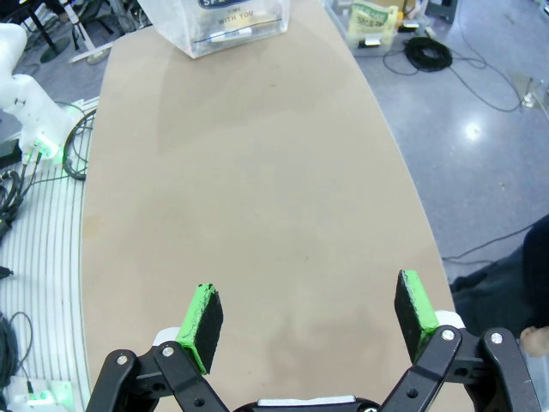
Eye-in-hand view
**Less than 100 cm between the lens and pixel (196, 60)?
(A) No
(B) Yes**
B

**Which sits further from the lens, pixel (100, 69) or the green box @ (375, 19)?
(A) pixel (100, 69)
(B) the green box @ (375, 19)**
A

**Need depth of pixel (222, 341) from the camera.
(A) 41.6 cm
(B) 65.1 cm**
A

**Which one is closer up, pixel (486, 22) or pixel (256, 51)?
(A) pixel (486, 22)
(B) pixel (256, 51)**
B

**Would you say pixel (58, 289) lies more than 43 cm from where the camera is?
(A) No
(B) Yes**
B

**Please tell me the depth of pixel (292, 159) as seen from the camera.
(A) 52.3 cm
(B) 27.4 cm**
A

